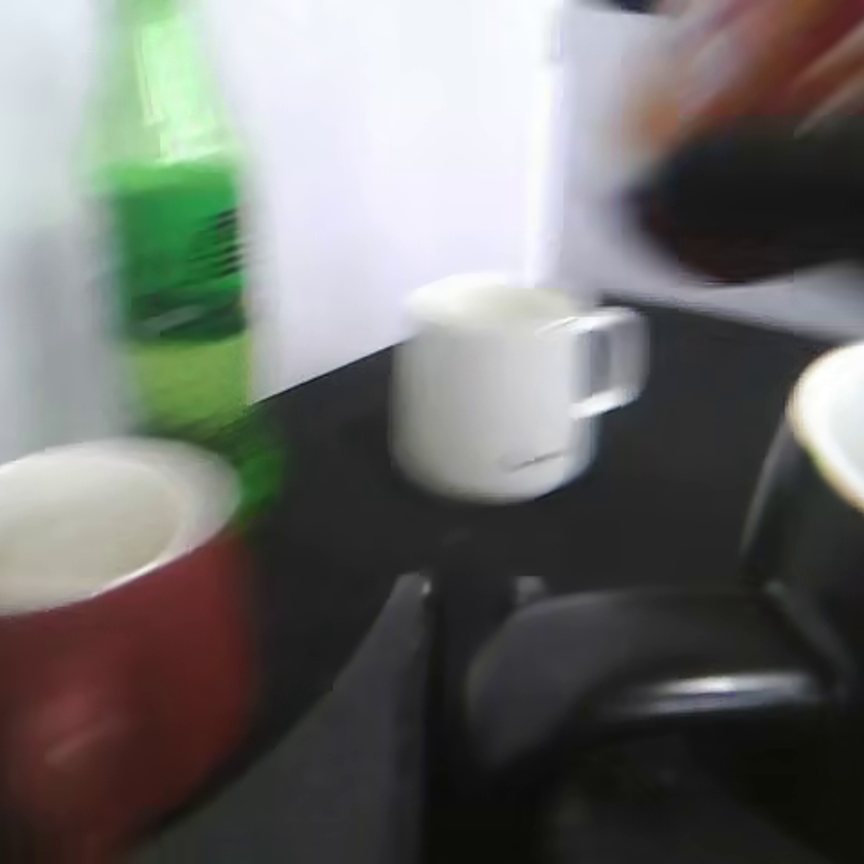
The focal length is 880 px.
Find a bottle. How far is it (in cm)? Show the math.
Location: (166, 153)
Edges: (114, 265), (243, 249)
Apparent span = √((243 − 114)² + (265 − 249)²) = 130 px
Actual span ≈ 4.6 cm
Distance = focal length × actual span ÷ apparent span = 880 × 4.6 ÷ 130 = 31.1 cm
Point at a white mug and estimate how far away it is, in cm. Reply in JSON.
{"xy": [494, 405], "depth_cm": 38.8}
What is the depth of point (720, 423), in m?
0.490
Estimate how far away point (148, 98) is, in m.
0.307
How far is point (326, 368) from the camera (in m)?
0.548
